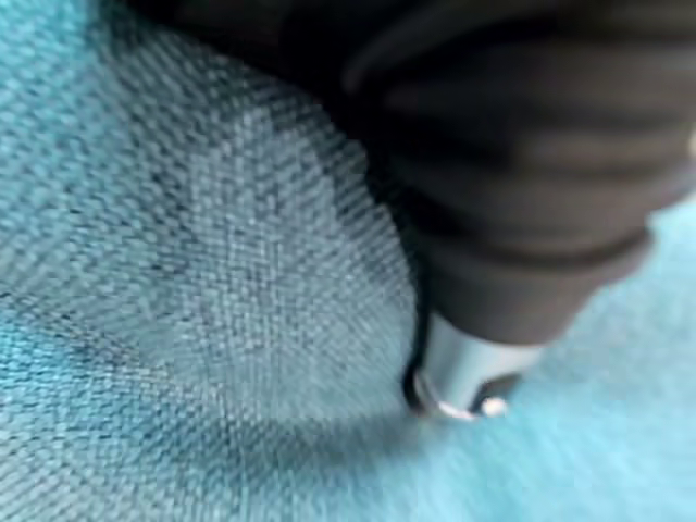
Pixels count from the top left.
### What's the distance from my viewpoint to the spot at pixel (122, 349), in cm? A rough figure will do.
Approximately 8cm.

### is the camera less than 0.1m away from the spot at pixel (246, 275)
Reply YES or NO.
YES.

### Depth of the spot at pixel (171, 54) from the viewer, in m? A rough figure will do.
Approximately 0.06m.

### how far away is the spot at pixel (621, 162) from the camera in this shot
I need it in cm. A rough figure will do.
Approximately 4cm.

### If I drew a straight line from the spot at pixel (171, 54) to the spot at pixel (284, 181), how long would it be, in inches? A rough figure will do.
Approximately 1in.

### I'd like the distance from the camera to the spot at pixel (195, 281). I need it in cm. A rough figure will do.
Approximately 7cm.

